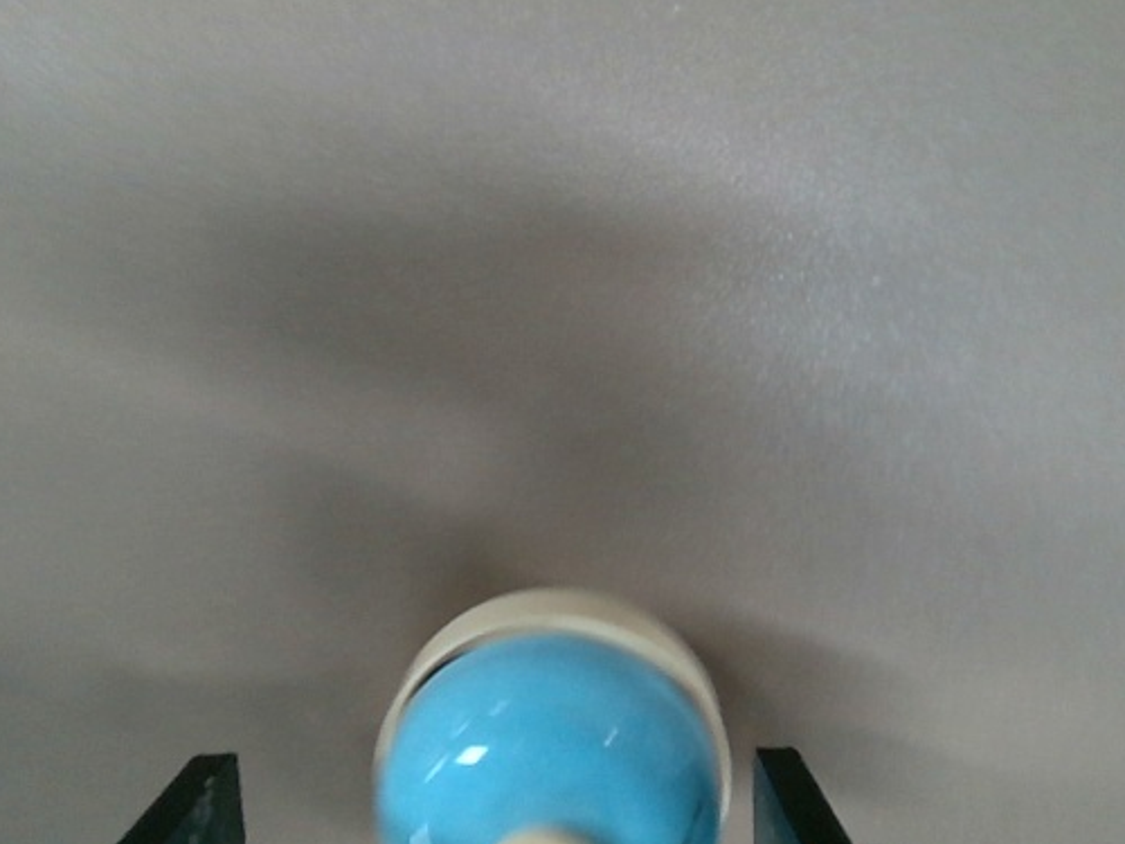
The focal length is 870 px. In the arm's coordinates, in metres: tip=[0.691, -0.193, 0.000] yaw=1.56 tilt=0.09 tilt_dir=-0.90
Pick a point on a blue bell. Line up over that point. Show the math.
Blue bell: pixel (554, 809)
Going straight down, the gripper lands at: (497, 766)
Error right in the image ≈ 0.013 m
Error up in the image ≈ 0.015 m, ignoring height (the point only appears below the landing spot because of the viewpoint)
Image right, in the arm's axes = (cos(yaw), sin(yaw)) = (cos(1.56), sin(1.56)) = (0.011, 1.000)
Image up, in the arm's axes = (-sin(yaw), cos(yaw)) = (-1.000, 0.011)
Move = error right · image right + error up · image up = 0.013 · (0.011, 1.000) + 0.015 · (-1.000, 0.011) = (-0.015, 0.013) m
Goal = tip + move = (0.691, -0.193) + (-0.015, 0.013) = (0.676, -0.180) m
Length of the move = √((-0.015)² + 0.013²) = 0.01985 m
Lined up before the move (within 0.02 m)? 0.01985 < 0.02, so yes
